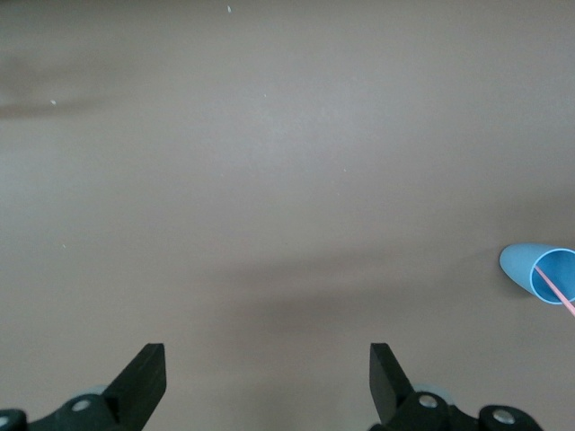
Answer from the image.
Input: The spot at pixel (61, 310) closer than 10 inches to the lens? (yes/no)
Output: No
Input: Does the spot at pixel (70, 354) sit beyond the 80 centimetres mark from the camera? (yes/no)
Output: No
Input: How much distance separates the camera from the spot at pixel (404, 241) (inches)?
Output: It's about 22.7 inches away.
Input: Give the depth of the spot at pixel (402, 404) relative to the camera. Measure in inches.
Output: Its depth is about 4.3 inches.
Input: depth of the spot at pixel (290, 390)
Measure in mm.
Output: Close to 624 millimetres.
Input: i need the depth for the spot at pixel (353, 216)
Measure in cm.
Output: It's about 57.4 centimetres away.
